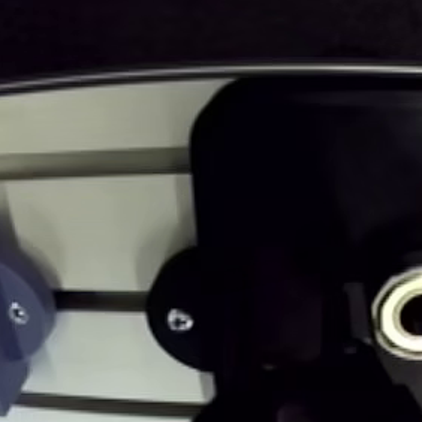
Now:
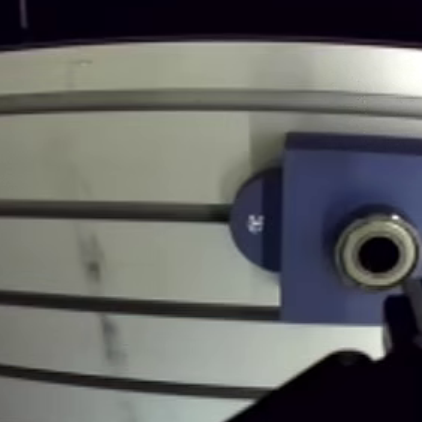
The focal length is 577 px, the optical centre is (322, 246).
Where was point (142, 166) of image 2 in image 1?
out of view
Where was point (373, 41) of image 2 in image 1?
out of view
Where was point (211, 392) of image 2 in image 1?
out of view
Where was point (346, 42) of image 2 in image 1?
out of view
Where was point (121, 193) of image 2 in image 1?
out of view
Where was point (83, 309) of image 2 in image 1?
out of view
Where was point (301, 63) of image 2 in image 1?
out of view
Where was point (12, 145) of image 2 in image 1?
out of view
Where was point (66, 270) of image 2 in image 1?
out of view
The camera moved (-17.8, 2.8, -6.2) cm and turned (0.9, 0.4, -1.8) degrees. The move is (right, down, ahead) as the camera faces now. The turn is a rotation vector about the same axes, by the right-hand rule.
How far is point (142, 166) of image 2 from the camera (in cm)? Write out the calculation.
In image 1: out of view, so can't triangulate
Depth by eye ≈ 23.5 cm
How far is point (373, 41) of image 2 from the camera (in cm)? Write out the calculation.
In image 1: out of view, so can't triangulate
Depth by eye ≈ 21.7 cm
